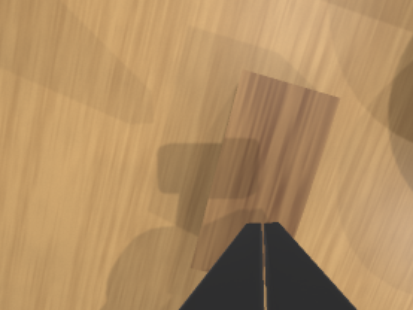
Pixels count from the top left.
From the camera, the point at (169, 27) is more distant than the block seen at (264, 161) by twenty millimetres.
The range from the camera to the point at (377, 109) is one hundred thirty-three millimetres.
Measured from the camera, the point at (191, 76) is one hundred forty-five millimetres away.
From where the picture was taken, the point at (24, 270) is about one hundred eighty-five millimetres away.
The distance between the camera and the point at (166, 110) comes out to one hundred fifty-one millimetres.
